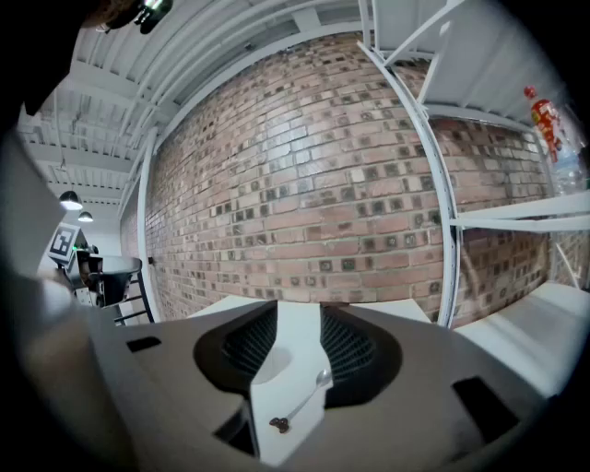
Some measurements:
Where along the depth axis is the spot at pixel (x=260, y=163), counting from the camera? I'd estimate 58.5 centimeters.
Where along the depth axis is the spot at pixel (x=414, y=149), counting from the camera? I'd estimate 35.8 centimeters.
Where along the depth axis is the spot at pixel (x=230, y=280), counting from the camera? I'd estimate 66.3 centimeters.
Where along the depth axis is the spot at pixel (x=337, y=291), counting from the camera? I'd estimate 47.0 centimeters.
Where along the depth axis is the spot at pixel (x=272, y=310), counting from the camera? I'd estimate 9.7 centimeters.
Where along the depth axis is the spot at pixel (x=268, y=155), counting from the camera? I'd estimate 57.0 centimeters.
